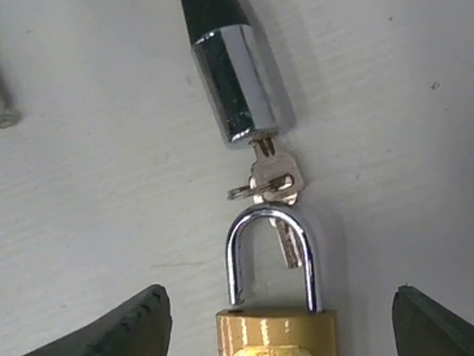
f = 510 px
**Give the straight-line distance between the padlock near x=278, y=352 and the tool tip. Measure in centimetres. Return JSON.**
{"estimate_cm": 4.9}

